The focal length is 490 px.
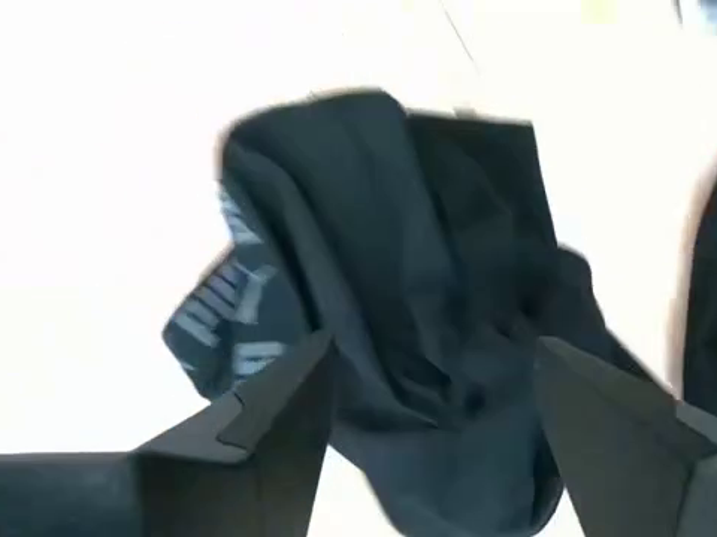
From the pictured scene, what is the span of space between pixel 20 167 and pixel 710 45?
1.247 feet

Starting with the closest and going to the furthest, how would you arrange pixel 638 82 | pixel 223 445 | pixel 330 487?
pixel 223 445, pixel 638 82, pixel 330 487

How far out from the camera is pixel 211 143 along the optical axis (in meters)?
0.274

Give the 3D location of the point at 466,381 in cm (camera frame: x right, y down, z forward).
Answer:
(5.0, 5.2, 22.2)

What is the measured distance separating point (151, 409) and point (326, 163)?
18.1cm

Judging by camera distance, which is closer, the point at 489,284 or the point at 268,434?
the point at 268,434

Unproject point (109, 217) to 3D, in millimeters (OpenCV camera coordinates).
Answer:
(-145, -30, 293)

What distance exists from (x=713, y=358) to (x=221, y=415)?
220 millimetres

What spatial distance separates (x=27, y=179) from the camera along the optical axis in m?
0.306

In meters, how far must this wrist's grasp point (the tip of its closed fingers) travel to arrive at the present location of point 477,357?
0.122

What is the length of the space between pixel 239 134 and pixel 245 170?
1.6 cm

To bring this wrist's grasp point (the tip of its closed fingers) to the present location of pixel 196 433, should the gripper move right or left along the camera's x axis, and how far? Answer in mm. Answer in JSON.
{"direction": "left", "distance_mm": 39}

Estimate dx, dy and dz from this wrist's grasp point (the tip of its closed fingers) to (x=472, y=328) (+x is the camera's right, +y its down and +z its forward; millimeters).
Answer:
(36, 9, 117)

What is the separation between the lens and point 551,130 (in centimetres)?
22.7

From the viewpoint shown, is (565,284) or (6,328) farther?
(6,328)

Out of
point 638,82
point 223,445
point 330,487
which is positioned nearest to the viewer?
point 223,445

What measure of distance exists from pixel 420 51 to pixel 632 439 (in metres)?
0.220

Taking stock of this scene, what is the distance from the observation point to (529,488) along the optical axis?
21.9 centimetres

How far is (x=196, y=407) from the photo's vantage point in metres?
0.283

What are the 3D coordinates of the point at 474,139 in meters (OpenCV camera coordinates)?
(0.056, -0.062, 0.231)

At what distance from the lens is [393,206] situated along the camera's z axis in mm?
221

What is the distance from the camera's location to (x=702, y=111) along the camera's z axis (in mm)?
209

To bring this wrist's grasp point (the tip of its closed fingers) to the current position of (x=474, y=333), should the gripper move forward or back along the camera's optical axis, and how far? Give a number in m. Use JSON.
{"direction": "forward", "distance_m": 0.116}

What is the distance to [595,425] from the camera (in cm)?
7.7

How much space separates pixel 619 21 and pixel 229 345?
24.5 centimetres

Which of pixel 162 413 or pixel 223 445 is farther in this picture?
pixel 162 413

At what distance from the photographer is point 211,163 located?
27.4 centimetres
